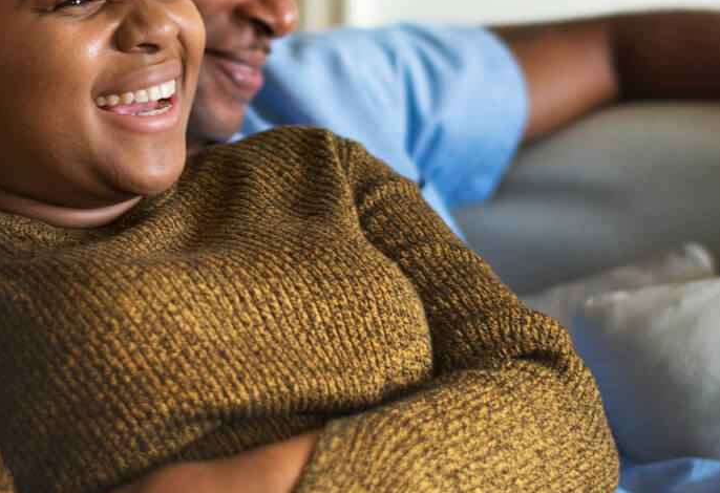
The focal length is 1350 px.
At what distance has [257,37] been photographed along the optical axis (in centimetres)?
150

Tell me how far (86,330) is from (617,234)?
3.15 feet

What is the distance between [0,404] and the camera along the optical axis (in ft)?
2.88

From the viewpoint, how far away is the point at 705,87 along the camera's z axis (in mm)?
1717

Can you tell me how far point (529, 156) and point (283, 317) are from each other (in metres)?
0.89

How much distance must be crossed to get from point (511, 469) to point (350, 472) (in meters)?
0.14

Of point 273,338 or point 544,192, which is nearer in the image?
point 273,338

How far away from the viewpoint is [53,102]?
1.01 meters

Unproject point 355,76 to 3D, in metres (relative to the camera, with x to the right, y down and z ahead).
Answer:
(-0.01, -0.21, 1.63)

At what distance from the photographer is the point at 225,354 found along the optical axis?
2.94ft

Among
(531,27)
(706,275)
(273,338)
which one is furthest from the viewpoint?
(531,27)

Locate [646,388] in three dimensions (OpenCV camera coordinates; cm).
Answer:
(29, 14, 140)

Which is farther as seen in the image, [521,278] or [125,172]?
[521,278]

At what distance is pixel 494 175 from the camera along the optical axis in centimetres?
174

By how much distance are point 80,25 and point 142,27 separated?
0.05 meters

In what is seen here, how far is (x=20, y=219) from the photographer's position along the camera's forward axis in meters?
1.02

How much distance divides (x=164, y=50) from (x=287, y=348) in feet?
0.90

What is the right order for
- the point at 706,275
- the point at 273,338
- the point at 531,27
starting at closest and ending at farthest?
the point at 273,338 < the point at 706,275 < the point at 531,27

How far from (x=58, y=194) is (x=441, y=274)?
0.31 m

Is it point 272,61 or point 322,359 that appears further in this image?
point 272,61

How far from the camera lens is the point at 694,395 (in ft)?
4.50

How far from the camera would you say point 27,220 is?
1024 millimetres

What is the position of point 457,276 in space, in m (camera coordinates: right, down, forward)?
(0.08, 0.02, 1.06)
